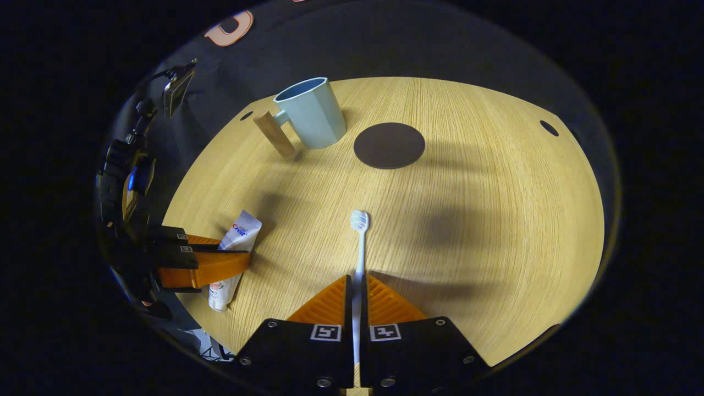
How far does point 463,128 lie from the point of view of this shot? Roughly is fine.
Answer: 20 centimetres.
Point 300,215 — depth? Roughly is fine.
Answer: 19 centimetres.
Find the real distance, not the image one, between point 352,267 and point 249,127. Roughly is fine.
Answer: 45 centimetres.
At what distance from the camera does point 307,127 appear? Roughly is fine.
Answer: 19 centimetres.
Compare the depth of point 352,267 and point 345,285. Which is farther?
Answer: Point 352,267.
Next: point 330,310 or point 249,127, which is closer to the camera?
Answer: Point 330,310.
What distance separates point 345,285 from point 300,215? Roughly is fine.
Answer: 10 centimetres.
